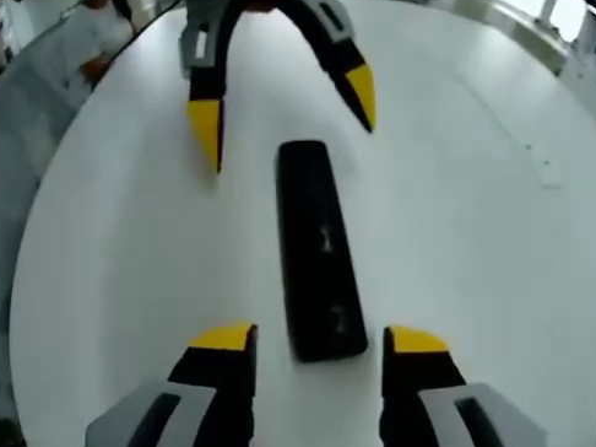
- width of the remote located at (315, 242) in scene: 3.9 centimeters
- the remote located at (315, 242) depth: 15.0 centimeters
